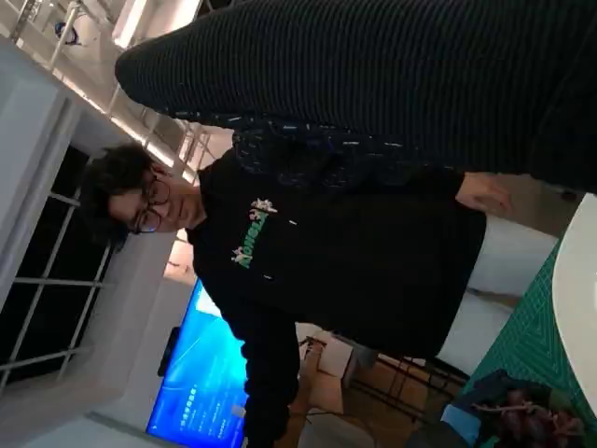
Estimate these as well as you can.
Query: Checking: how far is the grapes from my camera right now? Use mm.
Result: approx. 307 mm
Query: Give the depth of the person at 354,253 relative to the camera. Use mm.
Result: approx. 681 mm
